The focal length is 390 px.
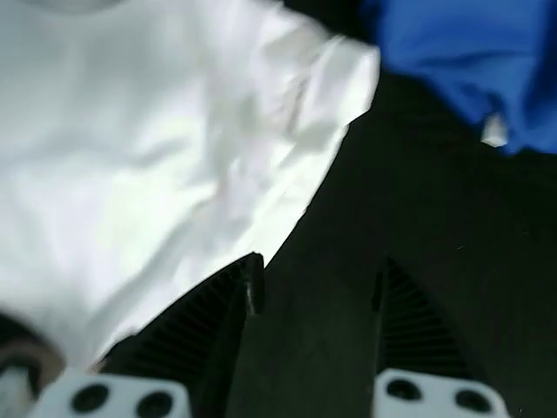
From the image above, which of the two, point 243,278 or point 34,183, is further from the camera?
point 34,183

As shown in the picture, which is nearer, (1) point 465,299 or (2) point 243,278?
(2) point 243,278

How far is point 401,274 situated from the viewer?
113mm

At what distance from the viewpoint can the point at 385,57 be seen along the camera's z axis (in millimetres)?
235

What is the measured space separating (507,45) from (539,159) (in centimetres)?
10.1

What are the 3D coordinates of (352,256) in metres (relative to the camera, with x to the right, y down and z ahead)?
(0.052, 0.035, 0.261)

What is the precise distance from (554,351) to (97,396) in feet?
1.210

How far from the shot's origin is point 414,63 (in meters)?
0.238

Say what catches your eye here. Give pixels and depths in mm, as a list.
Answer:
- white shirt (130, 156): 217 mm
- blue shirt (469, 60): 243 mm

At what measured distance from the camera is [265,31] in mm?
230

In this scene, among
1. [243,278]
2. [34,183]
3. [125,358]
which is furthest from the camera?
[34,183]

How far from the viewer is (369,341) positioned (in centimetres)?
27.0

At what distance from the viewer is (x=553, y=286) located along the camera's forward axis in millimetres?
313

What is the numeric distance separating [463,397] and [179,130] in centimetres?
19.0

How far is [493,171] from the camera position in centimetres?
28.6

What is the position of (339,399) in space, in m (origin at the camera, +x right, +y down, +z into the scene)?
(0.044, 0.131, 0.267)

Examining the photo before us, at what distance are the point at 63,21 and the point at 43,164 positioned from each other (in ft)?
0.240

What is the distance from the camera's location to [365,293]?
10.47 inches
